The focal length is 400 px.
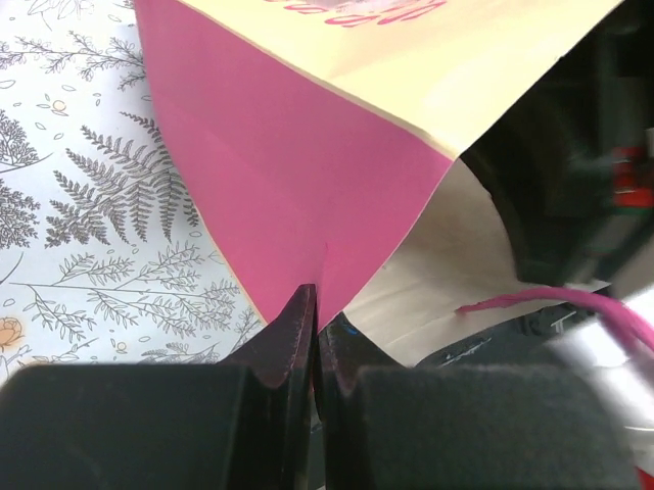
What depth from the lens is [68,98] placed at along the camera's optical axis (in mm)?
281

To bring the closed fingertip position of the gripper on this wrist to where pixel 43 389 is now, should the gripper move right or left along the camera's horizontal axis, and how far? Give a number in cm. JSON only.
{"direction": "left", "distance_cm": 2.1}

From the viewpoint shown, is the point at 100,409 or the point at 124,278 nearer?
the point at 100,409

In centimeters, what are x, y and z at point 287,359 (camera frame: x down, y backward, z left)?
(2.3, -8.2, 0.6)

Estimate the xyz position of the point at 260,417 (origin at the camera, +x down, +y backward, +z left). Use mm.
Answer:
(19, -45, 7)

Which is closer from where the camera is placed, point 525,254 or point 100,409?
point 100,409

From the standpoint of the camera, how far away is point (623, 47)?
0.11 meters

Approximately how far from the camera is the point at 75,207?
285 millimetres

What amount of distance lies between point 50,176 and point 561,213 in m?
0.31

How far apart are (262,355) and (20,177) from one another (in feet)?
0.91

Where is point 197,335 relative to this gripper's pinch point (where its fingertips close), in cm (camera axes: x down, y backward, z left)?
(5.2, -17.5, 9.7)

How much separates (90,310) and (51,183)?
9.5 cm

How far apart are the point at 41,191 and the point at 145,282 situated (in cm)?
9.4

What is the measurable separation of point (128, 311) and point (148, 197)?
0.290 ft

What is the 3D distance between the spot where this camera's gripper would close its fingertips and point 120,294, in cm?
21.1

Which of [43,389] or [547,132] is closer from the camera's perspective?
[43,389]

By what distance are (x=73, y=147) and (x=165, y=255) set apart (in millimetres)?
100

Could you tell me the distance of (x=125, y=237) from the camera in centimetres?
29.9

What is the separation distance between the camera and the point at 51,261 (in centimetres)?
28.0

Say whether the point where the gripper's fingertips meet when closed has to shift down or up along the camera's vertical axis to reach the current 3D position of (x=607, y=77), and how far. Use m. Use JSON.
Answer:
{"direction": "up", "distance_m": 0.068}

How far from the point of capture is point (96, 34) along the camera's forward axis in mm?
286

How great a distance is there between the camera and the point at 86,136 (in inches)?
11.26

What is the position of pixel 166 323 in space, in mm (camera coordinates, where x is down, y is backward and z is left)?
(58, -314, 120)

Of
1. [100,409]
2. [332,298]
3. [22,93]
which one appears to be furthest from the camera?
[22,93]

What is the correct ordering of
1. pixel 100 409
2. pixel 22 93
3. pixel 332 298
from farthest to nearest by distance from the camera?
pixel 22 93, pixel 332 298, pixel 100 409

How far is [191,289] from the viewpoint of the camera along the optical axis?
1.052 feet

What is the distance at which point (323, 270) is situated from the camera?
0.12 meters
